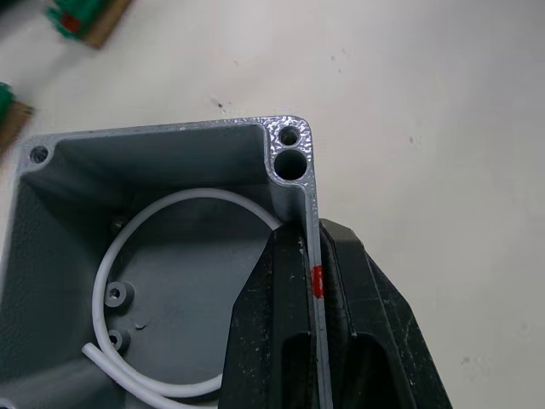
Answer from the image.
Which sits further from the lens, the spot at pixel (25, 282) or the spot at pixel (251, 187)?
the spot at pixel (251, 187)
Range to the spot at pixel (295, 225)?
3.4 inches
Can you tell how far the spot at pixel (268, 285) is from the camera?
2.7 inches
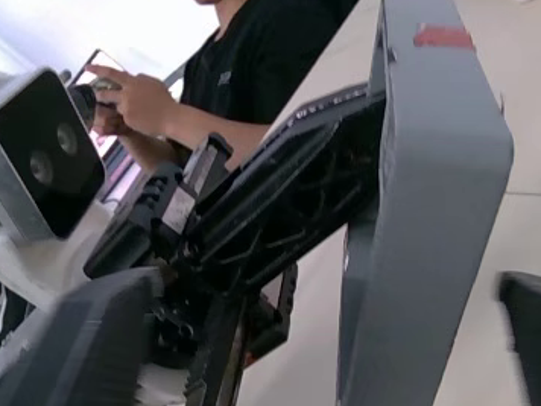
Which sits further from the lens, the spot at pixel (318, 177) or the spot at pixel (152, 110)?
the spot at pixel (152, 110)
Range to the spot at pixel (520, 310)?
3.6 inches
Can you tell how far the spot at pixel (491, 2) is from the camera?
21.2 inches
